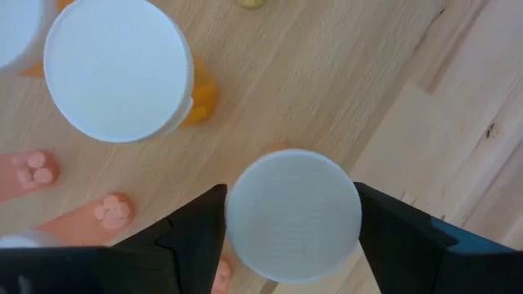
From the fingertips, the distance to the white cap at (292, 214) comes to 0.024 m.
